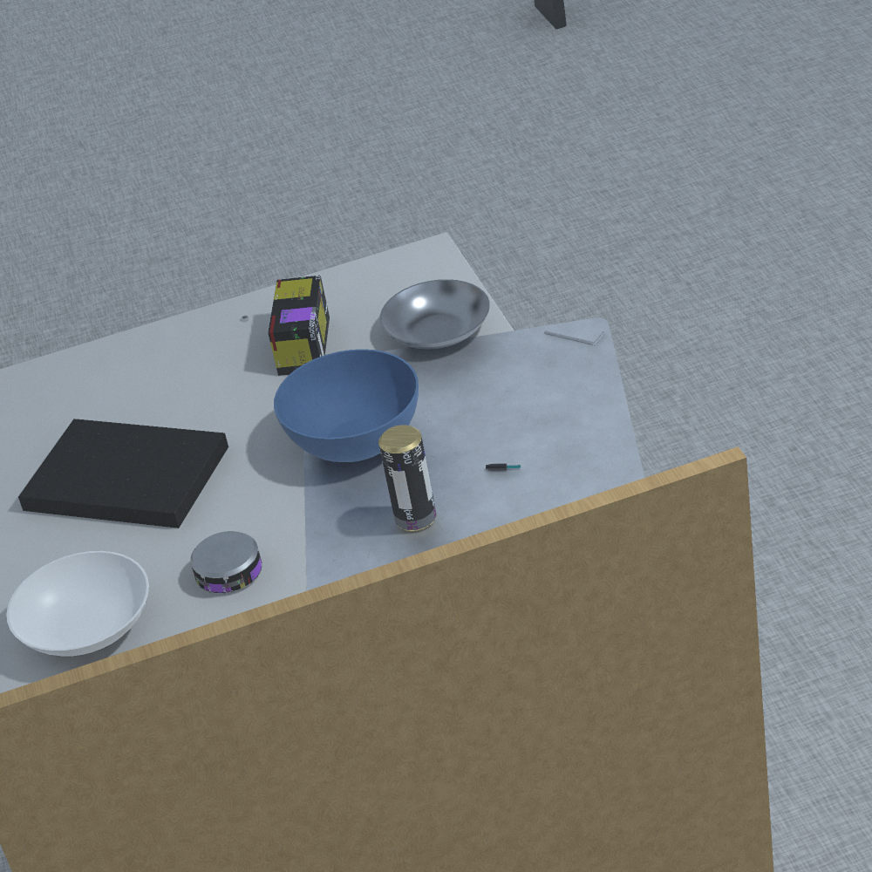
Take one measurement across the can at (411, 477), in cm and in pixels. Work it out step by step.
Actual size ~ 5.1 cm
Opposite edges: (387, 482), (428, 474)
Size in pixels = sqrt((428 - 387)**2 + (482 - 474)**2) = 42 px
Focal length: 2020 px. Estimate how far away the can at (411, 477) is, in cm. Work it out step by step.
Depth = focal length * actual size / size in pixels = 2020 * 5.1 / 42 = 245.3 cm
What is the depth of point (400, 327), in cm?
286.2
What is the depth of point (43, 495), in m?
2.65
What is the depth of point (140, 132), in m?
5.16
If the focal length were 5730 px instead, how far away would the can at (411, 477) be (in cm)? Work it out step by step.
Depth = focal length * actual size / size in pixels = 5730 * 5.1 / 42 = 695.8 cm
